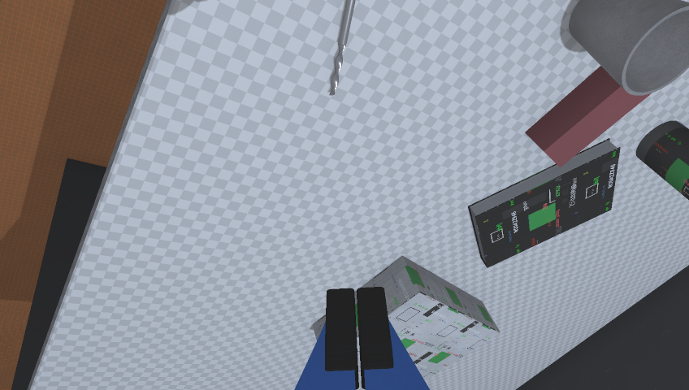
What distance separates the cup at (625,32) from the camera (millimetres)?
340 millimetres.
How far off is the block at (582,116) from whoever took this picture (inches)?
17.4 inches.
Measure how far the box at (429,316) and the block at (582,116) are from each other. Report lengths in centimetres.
30.0 centimetres.
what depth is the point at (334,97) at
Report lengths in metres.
0.384 metres.
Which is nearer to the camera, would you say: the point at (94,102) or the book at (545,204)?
The book at (545,204).
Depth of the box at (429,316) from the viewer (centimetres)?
58.1 centimetres.
